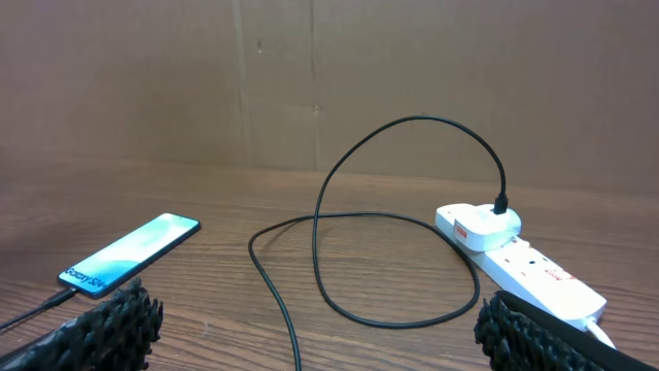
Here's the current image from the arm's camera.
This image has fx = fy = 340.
Q: What's the distance from my viewpoint to the spot at pixel <401, 256>? Roughly is fine. Tell me briefly.
A: 0.41 m.
Q: Give the range difference of the spot at pixel <409, 218> relative to the spot at pixel <73, 343>. Roughly is fine. Tell me briefly.
A: Estimated 0.42 m.
Q: Is the spot at pixel <545, 327> less than 0.18 m from the camera? True or false?
A: True.
Q: So how far away from us is the spot at pixel <39, 222> in this picture? Roughly is fine. Tell me briefly.
A: Around 0.51 m.
Q: From the viewpoint of this shot, is the spot at pixel <410, 330> under 0.2 m away? True or false?
A: False.
Q: Estimate how far from the lens the spot at pixel <379, 241> is. Roughly is fine. Tell me briefly.
A: 0.44 m, roughly.
